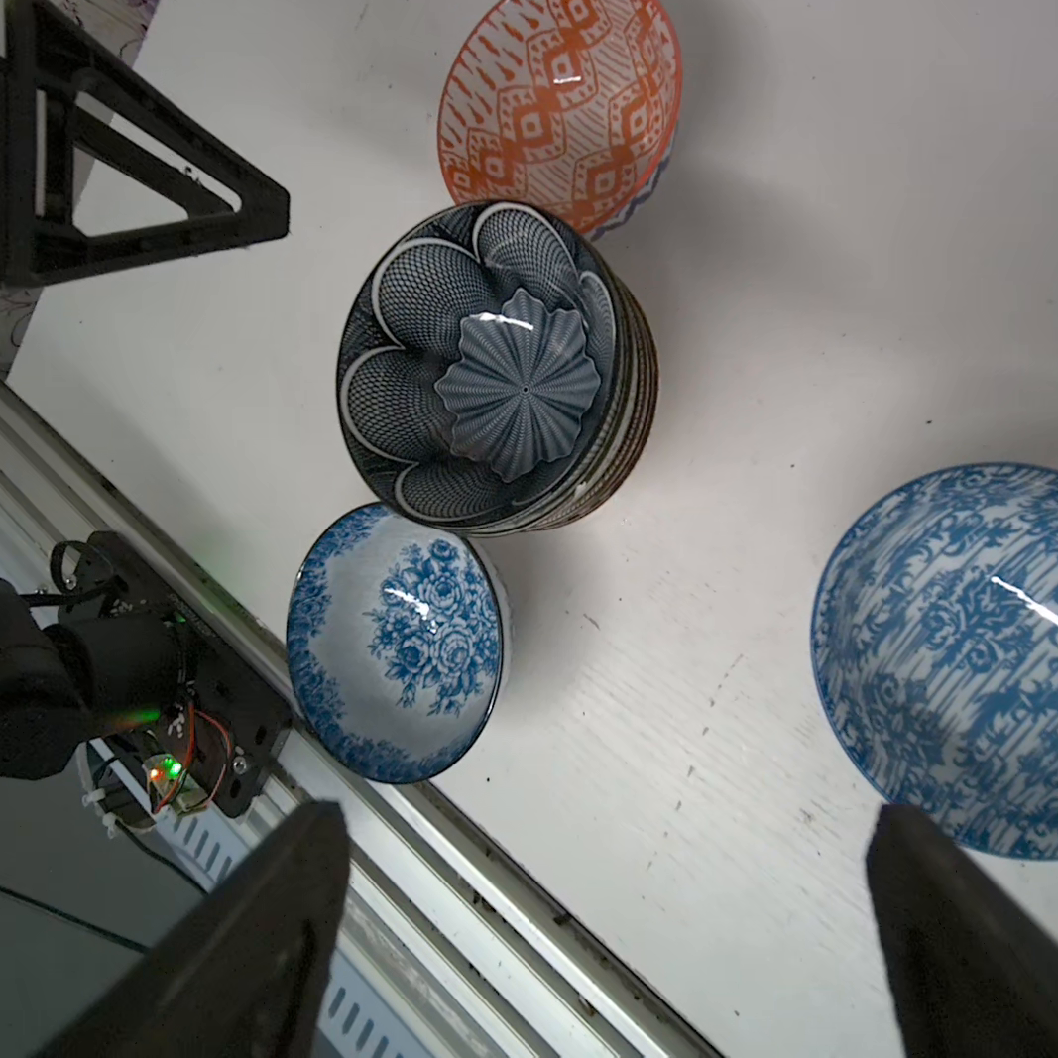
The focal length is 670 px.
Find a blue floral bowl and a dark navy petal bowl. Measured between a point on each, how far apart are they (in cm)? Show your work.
Blue floral bowl: pixel (398, 640), depth ≈ 34.9 cm
Dark navy petal bowl: pixel (489, 374), depth ≈ 28.3 cm
Offset across the image ≈ 13.5 cm
Depth offset = 34.9 - 28.3 = 6.6 cm
Straight-line distance = √(offset across the image² + depth offset²) = √(13.5² + 6.6²) = 15.0 cm
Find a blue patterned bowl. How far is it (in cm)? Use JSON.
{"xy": [1020, 660], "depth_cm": 25.1}
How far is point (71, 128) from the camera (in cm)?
17.5
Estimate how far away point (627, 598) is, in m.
0.319
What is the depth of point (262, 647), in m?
0.402
